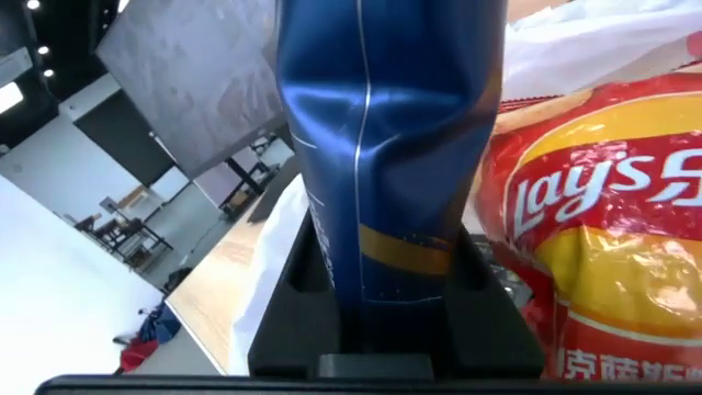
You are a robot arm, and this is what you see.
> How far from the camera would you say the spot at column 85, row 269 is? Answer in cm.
243 cm
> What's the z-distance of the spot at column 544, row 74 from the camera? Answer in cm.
18 cm
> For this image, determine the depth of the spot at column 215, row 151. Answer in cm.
60 cm
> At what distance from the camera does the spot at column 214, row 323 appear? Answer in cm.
44 cm
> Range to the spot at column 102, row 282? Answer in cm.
247 cm
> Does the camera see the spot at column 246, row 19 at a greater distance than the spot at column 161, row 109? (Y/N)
N
